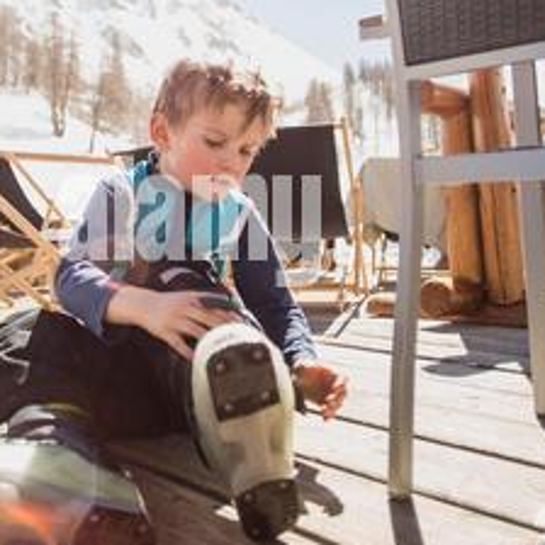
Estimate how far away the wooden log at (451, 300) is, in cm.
315.8
